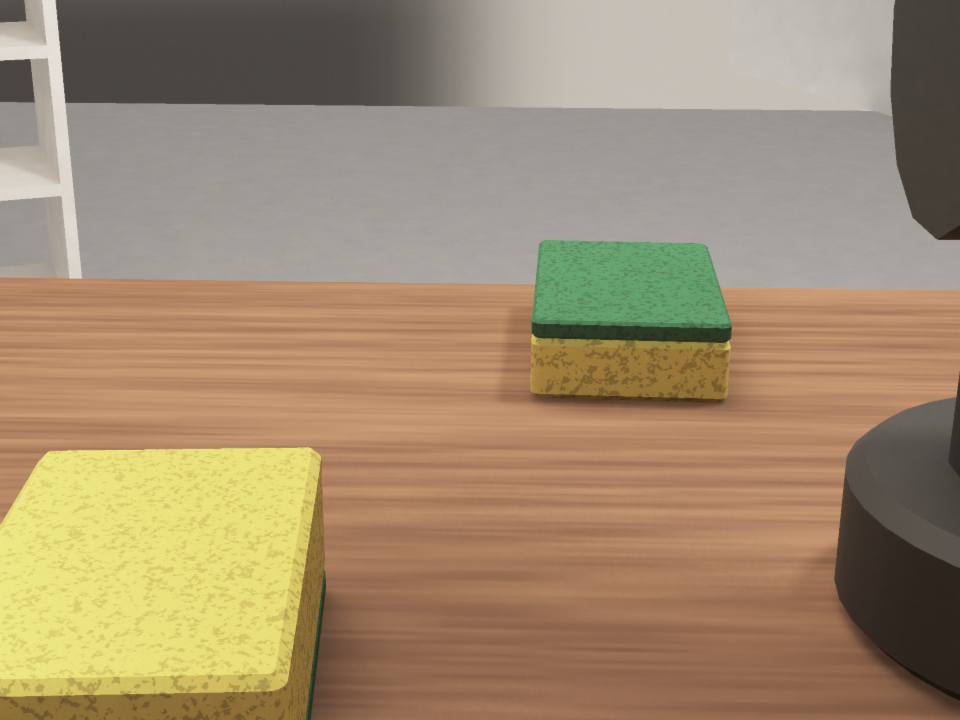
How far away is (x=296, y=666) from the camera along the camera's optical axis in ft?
0.821

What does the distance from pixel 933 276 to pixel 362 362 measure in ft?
8.688

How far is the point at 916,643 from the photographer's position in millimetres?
290

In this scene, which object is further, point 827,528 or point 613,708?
point 827,528

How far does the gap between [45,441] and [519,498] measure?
14.0cm

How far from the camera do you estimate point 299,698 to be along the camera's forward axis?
25.6 centimetres

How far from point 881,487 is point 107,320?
0.307 meters

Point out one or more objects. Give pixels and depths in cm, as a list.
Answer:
- sponge (629, 322): 43.3 cm

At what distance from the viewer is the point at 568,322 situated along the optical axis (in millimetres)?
434

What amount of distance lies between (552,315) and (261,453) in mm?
146

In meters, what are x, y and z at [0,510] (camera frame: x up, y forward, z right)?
(-0.039, 0.369, -0.124)

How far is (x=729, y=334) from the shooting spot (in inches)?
17.02

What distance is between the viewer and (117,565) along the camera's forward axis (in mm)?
266

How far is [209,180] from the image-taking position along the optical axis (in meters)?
3.716

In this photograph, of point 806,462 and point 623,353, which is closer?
point 806,462

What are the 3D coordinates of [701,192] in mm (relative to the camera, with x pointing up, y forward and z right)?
(424, 3616, 561)

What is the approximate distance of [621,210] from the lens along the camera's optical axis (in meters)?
3.438
